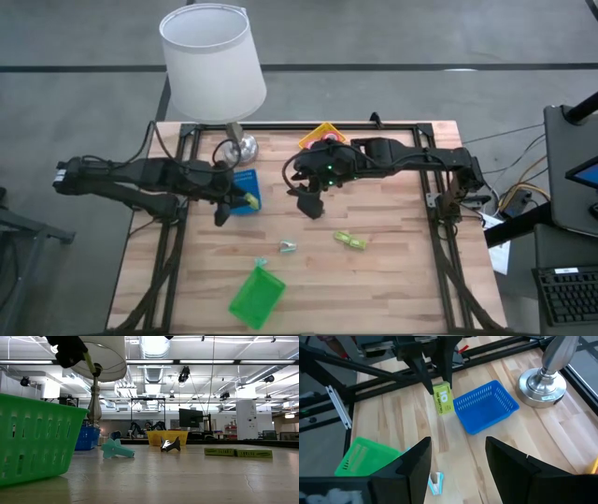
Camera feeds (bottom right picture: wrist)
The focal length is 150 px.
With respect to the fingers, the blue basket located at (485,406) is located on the right.
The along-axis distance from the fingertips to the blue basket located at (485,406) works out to 0.363 meters.
